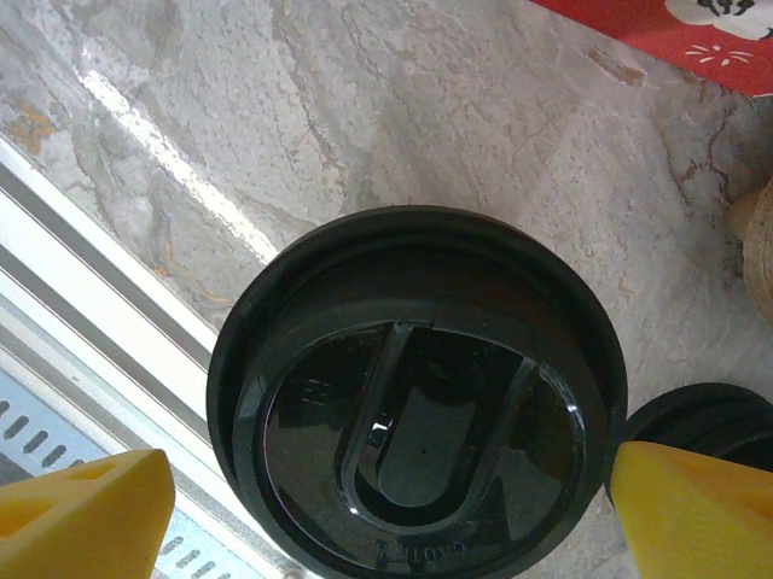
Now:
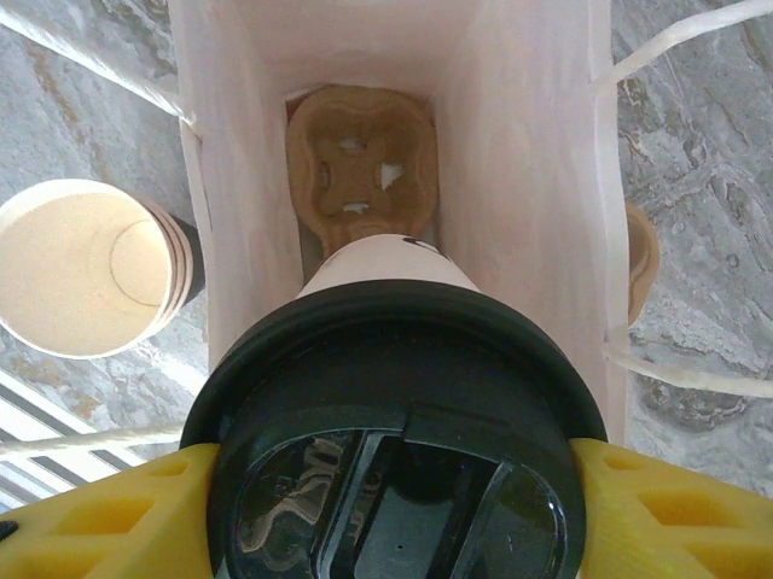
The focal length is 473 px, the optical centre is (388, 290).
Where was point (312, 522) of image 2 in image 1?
moved
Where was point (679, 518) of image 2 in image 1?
on the gripper
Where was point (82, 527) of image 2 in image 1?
on the gripper
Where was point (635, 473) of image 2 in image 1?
on the gripper
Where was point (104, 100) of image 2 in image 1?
out of view
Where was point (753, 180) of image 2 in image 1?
out of view
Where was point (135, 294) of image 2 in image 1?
out of view
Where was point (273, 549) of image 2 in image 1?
moved
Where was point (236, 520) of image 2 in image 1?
on the gripper
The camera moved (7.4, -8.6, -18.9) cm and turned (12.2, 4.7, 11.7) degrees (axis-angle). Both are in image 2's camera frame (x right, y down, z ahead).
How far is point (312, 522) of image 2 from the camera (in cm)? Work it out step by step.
In image 1: it moved, so can't triangulate
Depth by eye ≈ 7.7 cm
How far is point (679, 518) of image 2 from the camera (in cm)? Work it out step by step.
In image 1: it moves with the camera, so can't triangulate
Depth by eye ≈ 6.8 cm
